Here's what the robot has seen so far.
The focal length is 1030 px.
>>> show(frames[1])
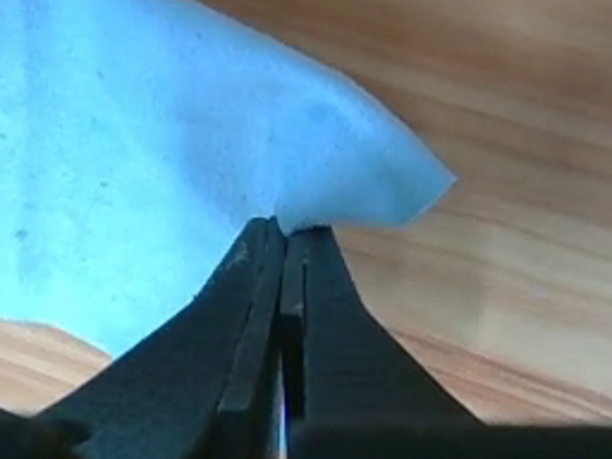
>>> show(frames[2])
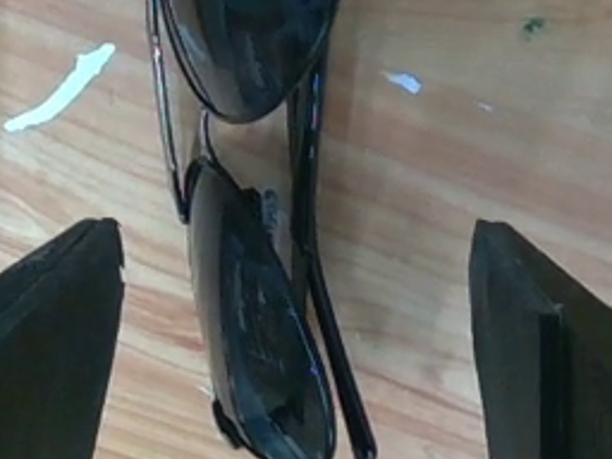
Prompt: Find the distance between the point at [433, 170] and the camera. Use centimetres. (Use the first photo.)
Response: 14

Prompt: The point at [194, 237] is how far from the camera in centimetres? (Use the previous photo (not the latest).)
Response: 16

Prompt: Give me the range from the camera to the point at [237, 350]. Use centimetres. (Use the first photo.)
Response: 10

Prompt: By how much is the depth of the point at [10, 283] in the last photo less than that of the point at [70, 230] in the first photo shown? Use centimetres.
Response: 5

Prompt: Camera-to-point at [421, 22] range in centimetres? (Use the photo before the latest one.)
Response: 15

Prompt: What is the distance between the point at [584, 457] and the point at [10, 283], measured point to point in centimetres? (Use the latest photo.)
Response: 7

